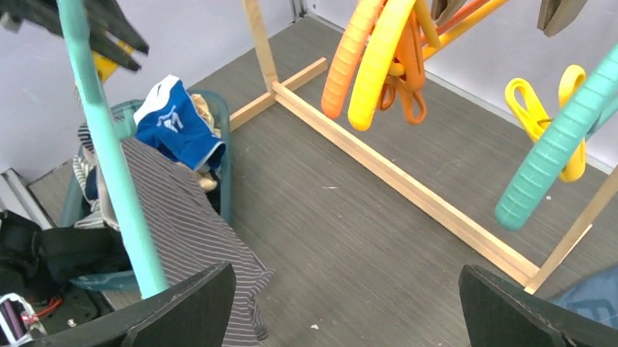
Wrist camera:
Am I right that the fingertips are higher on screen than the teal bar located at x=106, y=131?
no

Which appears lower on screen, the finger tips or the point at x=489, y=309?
the point at x=489, y=309

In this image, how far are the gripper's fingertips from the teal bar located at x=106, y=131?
roughly 5.2 in

